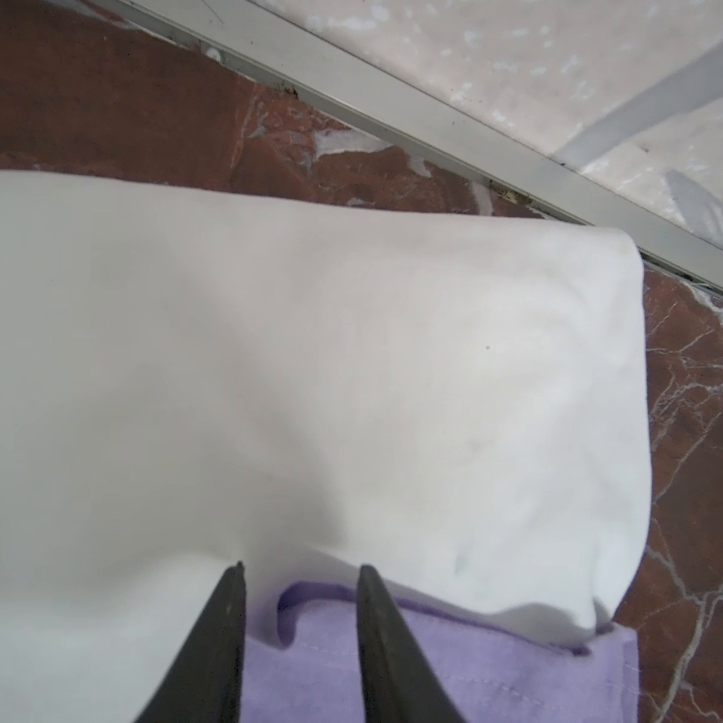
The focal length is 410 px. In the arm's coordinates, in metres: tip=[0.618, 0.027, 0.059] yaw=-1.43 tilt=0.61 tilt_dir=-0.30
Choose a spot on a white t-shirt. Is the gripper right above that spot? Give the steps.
White t-shirt: pixel (163, 375)
Where the gripper would land: (288, 578)
Gap right in the image ≈ -0.031 m
Gap up in the image ≈ 0.048 m
Image right, in the arm's axes = (cos(yaw), sin(yaw)) = (cos(-1.43), sin(-1.43)) = (0.140, -0.990)
Image up, in the arm's axes = (-sin(yaw), cos(yaw)) = (0.990, 0.140)
Move = gap right × image right + gap up × image up = -0.031 × (0.140, -0.990) + 0.048 × (0.990, 0.140) = (0.043, 0.037) m
New position = tip + move = (0.618, 0.027) + (0.043, 0.037) = (0.661, 0.064) m
Length of the move = √(0.043² + 0.037²) = 0.057 m
Lined up (within 0.02 m)? 0.057 ≥ 0.02, so no
